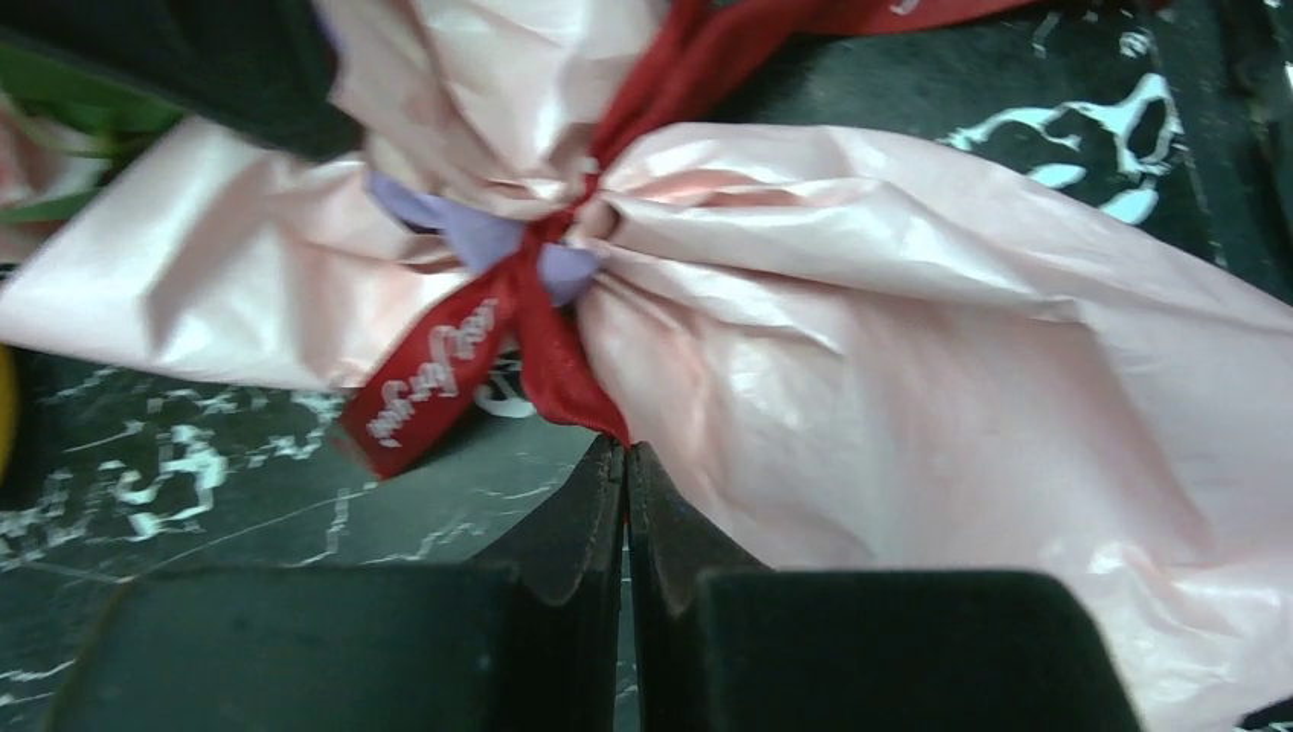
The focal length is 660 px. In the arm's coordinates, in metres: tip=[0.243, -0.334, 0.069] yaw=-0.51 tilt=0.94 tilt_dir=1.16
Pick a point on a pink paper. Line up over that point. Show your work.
Pink paper: at (935, 377)
Where the gripper would land: (650, 440)
Offset right in the picture: about 0.068 m
Offset up in the picture: about 0.016 m
Picture right, in the arm's axes = (cos(yaw), sin(yaw)) = (cos(-0.51), sin(-0.51)) = (0.873, -0.488)
Picture up, in the arm's axes = (-sin(yaw), cos(yaw)) = (0.488, 0.873)
Move = offset right * picture right + offset up * picture up = 0.068 * (0.873, -0.488) + 0.016 * (0.488, 0.873) = (0.067, -0.019) m
New position = tip + move = (0.243, -0.334) + (0.067, -0.019) = (0.310, -0.353) m
Length of the move = sqrt(0.067^2 + (-0.019)^2) = 0.070 m
Lined up to begin with (within 0.02 m)? 0.070 >= 0.02, so no
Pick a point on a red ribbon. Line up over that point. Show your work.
Red ribbon: at (711, 46)
Where the gripper would land: (650, 440)
Offset right in the picture: about 0.020 m
Offset up in the picture: about 0.095 m
Picture right, in the arm's axes = (cos(yaw), sin(yaw)) = (cos(-0.51), sin(-0.51)) = (0.873, -0.488)
Picture up, in the arm's axes = (-sin(yaw), cos(yaw)) = (0.488, 0.873)
Move = offset right * picture right + offset up * picture up = 0.020 * (0.873, -0.488) + 0.095 * (0.488, 0.873) = (0.064, 0.073) m
New position = tip + move = (0.243, -0.334) + (0.064, 0.073) = (0.307, -0.261) m
Length of the move = sqrt(0.064^2 + 0.073^2) = 0.097 m
Lined up to begin with (within 0.02 m)? 0.097 >= 0.02, so no
